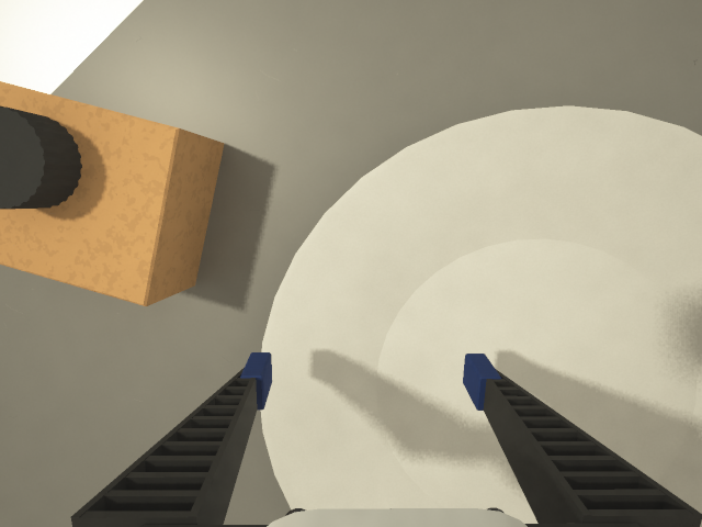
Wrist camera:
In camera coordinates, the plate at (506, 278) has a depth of 17.8 cm.
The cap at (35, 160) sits 13.5 cm from the camera.
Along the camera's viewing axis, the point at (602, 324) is 17.7 cm out.
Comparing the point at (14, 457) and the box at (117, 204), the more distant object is the point at (14, 457).
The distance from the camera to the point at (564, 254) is 17.4 cm.
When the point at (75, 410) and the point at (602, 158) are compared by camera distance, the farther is the point at (75, 410).
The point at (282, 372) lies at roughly 18.1 cm from the camera.
